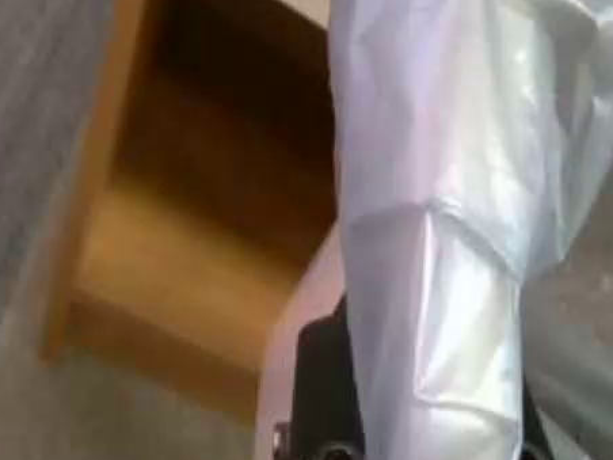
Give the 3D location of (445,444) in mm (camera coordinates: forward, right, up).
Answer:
(90, 19, -22)

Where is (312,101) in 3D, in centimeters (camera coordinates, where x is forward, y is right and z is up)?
(64.3, 0.6, 9.1)

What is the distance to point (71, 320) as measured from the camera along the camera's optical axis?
18.11 inches

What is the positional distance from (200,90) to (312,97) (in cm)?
11.8

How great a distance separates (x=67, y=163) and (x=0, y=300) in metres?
0.118

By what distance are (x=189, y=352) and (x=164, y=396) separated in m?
0.050

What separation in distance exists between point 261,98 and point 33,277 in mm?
227

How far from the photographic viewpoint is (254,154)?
22.39 inches

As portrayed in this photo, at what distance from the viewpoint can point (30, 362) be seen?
0.465m

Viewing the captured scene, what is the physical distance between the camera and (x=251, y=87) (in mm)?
610

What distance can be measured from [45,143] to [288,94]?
21.4cm

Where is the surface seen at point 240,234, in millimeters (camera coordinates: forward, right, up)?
(519, -50, -3)

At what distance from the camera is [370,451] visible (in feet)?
0.327

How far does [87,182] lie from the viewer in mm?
390

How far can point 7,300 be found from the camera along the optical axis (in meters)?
0.481

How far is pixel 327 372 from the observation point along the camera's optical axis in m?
0.121

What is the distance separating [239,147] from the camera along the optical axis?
56.5 centimetres
